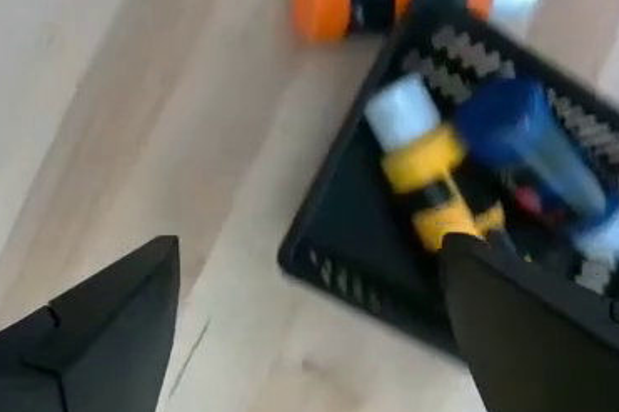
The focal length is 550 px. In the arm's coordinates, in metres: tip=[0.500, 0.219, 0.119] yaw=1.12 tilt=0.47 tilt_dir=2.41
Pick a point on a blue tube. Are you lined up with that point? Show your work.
Blue tube: pixel (544, 162)
Going straight down, the gripper lands at: (258, 244)
Gap right in the picture: about 0.104 m
Gap up in the picture: about 0.033 m
Picture right, in the arm's axes = (cos(yaw), sin(yaw)) = (cos(1.12), sin(1.12)) = (0.436, 0.900)
Picture up, in the arm's axes = (-sin(yaw), cos(yaw)) = (-0.900, 0.436)
Move = gap right * picture right + gap up * picture up = 0.104 * (0.436, 0.900) + 0.033 * (-0.900, 0.436) = (0.016, 0.108) m
Goal = tip + move = (0.500, 0.219) + (0.016, 0.108) = (0.516, 0.327) m
Length of the move = sqrt(0.016^2 + 0.108^2) = 0.109 m
Lined up (within 0.02 m)? 0.109 >= 0.02, so no
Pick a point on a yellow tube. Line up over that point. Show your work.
Yellow tube: pixel (432, 179)
Going straight down, the gripper lands at: (258, 244)
Gap right in the picture: about 0.064 m
Gap up in the picture: about 0.026 m
Picture right, in the arm's axes = (cos(yaw), sin(yaw)) = (cos(1.12), sin(1.12)) = (0.436, 0.900)
Picture up, in the arm's axes = (-sin(yaw), cos(yaw)) = (-0.900, 0.436)
Move = gap right * picture right + gap up * picture up = 0.064 * (0.436, 0.900) + 0.026 * (-0.900, 0.436) = (0.005, 0.069) m
Goal = tip + move = (0.500, 0.219) + (0.005, 0.069) = (0.505, 0.288) m
Length of the move = sqrt(0.005^2 + 0.069^2) = 0.069 m
Lined up already (within 0.02 m)? 0.069 >= 0.02, so no
